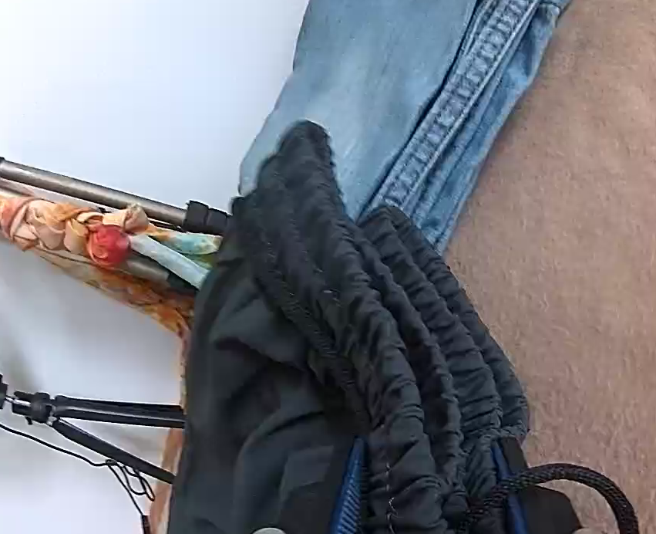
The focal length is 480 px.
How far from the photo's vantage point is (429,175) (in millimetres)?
172

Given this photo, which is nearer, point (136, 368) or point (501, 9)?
point (501, 9)

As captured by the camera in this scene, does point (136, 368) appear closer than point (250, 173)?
No

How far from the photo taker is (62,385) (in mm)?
512

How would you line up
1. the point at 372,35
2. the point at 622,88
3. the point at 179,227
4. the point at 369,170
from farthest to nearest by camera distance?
the point at 179,227
the point at 372,35
the point at 369,170
the point at 622,88

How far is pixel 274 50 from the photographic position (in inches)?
16.71

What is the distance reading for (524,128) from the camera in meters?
0.169

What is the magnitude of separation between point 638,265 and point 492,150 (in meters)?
0.086

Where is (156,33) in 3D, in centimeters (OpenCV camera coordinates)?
(-16.7, -21.8, 38.7)

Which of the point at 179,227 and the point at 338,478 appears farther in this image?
the point at 179,227

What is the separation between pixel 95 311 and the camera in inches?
19.23

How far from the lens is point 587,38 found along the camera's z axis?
0.153 m

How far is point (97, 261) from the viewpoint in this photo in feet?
1.186

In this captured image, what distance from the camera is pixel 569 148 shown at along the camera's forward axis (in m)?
0.146

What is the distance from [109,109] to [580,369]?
0.442 m

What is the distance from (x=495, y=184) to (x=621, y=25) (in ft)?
0.273

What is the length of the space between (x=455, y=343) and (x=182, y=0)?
413 mm

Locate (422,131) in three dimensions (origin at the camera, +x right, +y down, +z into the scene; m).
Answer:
(0.033, -0.051, 0.170)

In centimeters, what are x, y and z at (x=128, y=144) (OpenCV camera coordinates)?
(-19.6, -12.1, 42.5)

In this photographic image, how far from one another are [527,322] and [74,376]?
0.540 meters

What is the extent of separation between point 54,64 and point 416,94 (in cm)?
37.5

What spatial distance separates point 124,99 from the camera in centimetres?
40.7

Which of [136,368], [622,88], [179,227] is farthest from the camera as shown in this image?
[136,368]
